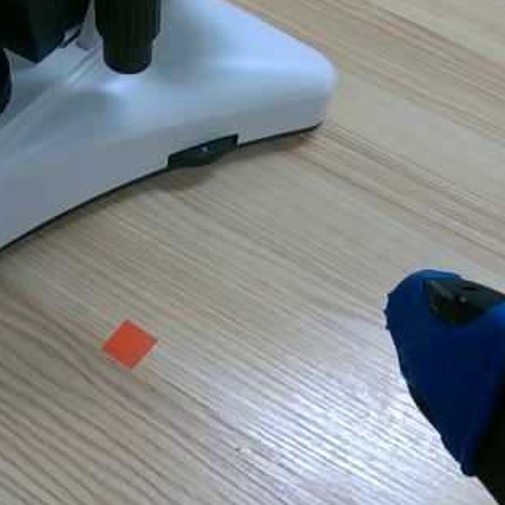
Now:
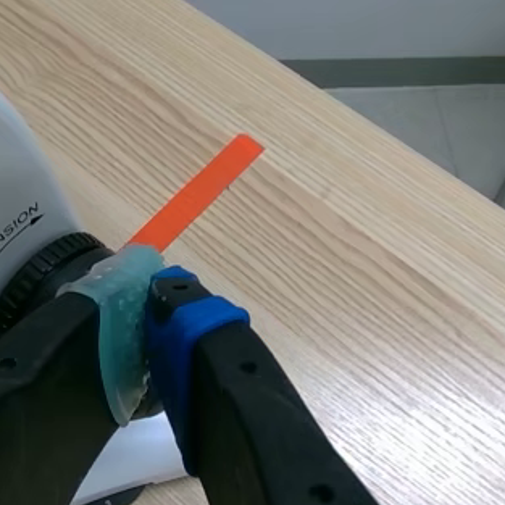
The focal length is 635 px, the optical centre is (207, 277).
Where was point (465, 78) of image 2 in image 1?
hidden
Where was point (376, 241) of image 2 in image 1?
[374, 4]
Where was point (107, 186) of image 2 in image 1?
out of view
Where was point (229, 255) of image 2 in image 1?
[258, 14]
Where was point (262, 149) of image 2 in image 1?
out of view
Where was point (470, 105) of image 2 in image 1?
hidden
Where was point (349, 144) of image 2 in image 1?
out of view
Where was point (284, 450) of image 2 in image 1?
on the gripper
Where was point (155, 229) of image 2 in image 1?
out of view
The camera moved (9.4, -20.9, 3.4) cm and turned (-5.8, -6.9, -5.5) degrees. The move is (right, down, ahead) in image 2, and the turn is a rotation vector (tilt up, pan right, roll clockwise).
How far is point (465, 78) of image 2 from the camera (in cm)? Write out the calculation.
Match in image 1: hidden, so can't triangulate
Depth by eye ≈ 134.4 cm
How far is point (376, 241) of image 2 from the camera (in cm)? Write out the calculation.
Match in image 1: (374, 4)
Lens distortion: small
Without the rotation = (374, 4) rotated by (5.8, 6.9, 5.5) degrees = (502, -67)
Parallax in y = -67 − 241 = -308 px
Pixels from centre = -67 − 277 = -344 px
Depth = (focal length × move down − pixels from centre × move ahead) / parallax = (635 × (-20.9) − (-344) × 3.4) / (-308) = (-13271.5 − (-1169.6)) / (-308) = -12101.9 / (-308) = 39.3 cm
